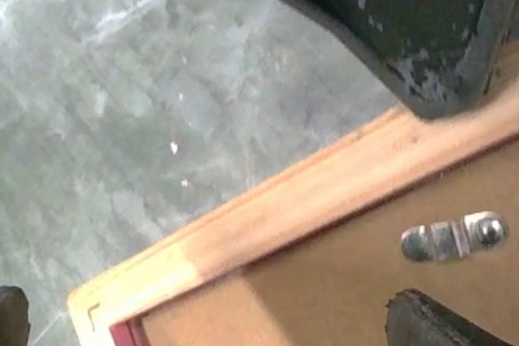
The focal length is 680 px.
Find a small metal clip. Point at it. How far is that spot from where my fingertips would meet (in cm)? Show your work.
Where the fingertips would meet: pixel (207, 305), depth ≈ 14.9 cm
Small metal clip: pixel (453, 235), depth ≈ 14.4 cm
Forward = object depth - fingertip depth = 14.4 - 14.9 = -0.5 cm
Right of the fingertips ≈ 5.3 cm
Down from the fingertips ≈ -1.5 cm
Distance = √(forward² + right² + down²) = √((-0.5)² + 5.3² + (-1.5)²) = 5.5 cm
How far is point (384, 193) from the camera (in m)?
0.146
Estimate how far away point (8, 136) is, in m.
0.252
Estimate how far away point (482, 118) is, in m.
0.129
